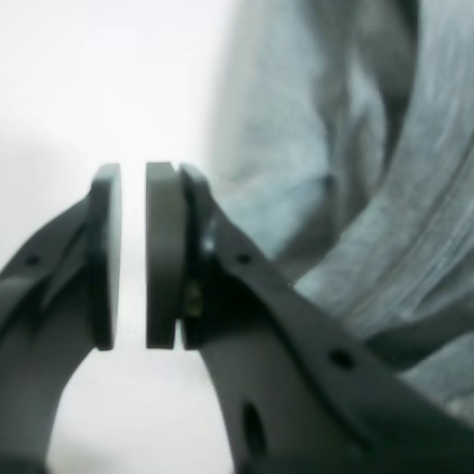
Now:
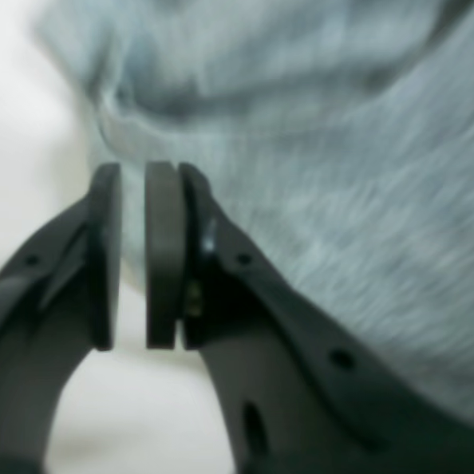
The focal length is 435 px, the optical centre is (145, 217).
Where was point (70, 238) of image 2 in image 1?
on the gripper
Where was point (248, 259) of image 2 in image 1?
on the gripper
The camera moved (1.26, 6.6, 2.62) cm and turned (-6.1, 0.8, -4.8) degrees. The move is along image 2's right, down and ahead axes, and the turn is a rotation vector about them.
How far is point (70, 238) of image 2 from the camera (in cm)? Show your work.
Match in image 1: it moves with the camera, so can't triangulate
Depth ≈ 9.0 cm
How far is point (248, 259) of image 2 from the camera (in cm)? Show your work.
Match in image 1: it moves with the camera, so can't triangulate
Depth ≈ 8.5 cm
